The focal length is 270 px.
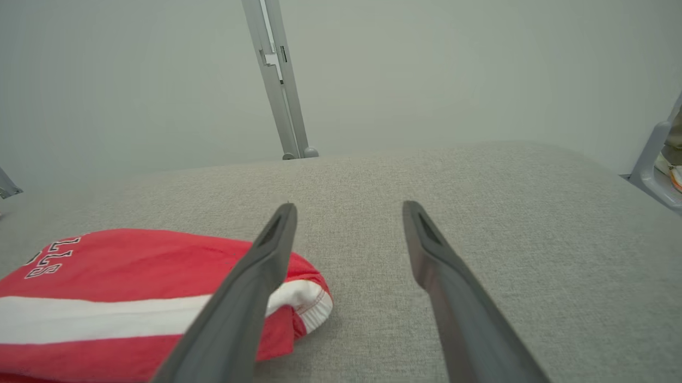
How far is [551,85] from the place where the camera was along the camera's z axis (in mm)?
620

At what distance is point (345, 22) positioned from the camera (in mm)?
579

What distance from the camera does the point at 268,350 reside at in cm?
14.4

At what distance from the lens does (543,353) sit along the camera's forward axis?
0.515ft

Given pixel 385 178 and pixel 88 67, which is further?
pixel 88 67

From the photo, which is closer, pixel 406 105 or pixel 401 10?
pixel 401 10

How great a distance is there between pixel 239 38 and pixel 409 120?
448 millimetres

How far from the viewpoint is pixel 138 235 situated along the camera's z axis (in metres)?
0.21

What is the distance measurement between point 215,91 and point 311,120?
24.9 centimetres

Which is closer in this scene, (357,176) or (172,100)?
(357,176)

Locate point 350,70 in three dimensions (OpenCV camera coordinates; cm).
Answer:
(2.3, -28.8, 63.5)

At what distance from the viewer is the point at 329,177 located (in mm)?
355

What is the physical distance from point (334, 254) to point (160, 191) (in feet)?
0.97

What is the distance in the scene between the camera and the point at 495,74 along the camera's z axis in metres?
0.62

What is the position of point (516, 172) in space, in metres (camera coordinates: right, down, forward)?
(0.210, -0.022, 0.319)

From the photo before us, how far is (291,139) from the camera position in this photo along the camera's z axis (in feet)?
2.41

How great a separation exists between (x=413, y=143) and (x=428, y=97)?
0.410 ft

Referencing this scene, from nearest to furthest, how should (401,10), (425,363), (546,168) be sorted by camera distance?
(425,363) < (546,168) < (401,10)

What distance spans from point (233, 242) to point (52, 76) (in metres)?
0.88

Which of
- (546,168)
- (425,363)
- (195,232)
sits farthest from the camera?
(546,168)

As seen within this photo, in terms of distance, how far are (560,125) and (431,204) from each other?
2.082ft

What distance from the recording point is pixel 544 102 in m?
0.64

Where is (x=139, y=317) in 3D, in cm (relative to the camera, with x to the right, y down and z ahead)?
(-11.1, 6.9, 14.4)
